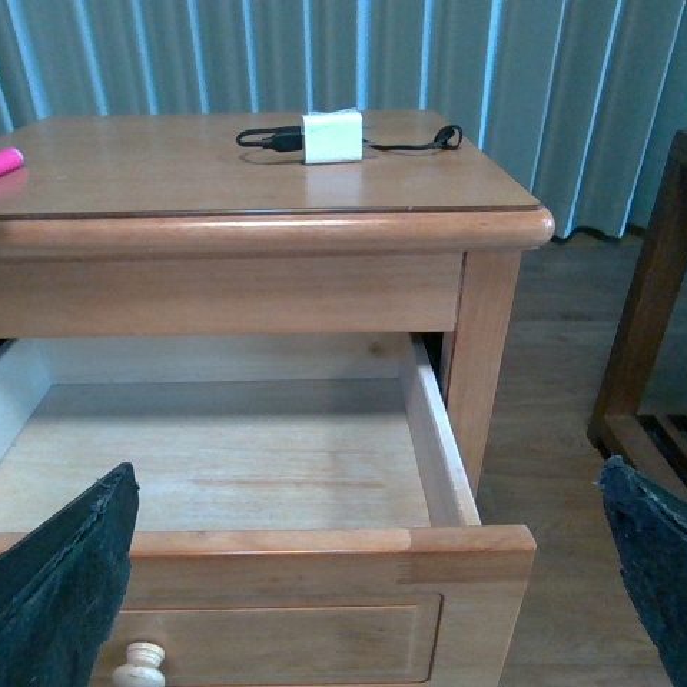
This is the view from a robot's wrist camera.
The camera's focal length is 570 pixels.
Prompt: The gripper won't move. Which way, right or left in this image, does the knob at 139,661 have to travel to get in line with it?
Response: right

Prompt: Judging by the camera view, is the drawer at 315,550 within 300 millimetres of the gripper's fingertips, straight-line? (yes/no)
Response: yes

